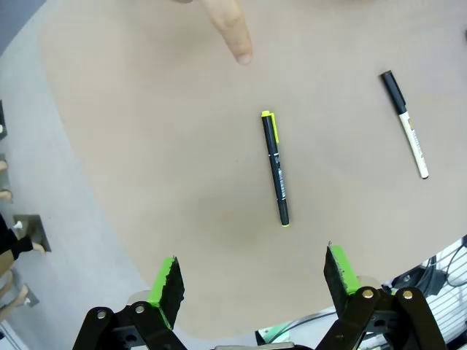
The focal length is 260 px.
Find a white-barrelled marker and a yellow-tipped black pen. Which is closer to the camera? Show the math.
White-barrelled marker: at (408, 127), depth: about 25.3 cm
Yellow-tipped black pen: at (276, 168), depth: about 28.5 cm
Compare the depths: 25.3 < 28.5
Answer: white-barrelled marker
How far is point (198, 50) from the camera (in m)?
0.276
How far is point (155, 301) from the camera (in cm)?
10.2
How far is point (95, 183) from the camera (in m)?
0.336
